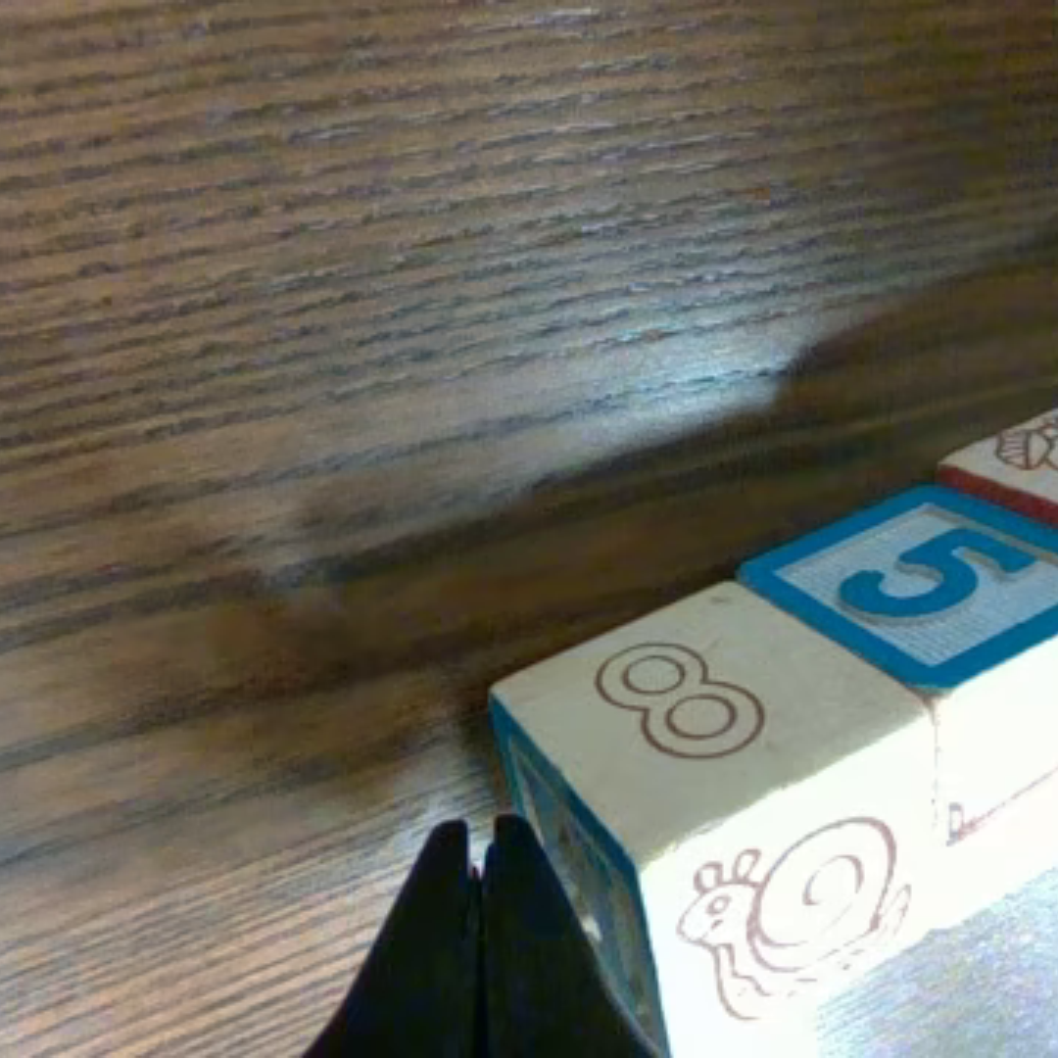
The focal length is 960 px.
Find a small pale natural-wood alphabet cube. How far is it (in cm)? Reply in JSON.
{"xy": [712, 747], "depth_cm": 8.4}
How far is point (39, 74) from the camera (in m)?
0.067
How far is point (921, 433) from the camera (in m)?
0.113
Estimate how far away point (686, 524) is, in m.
0.104
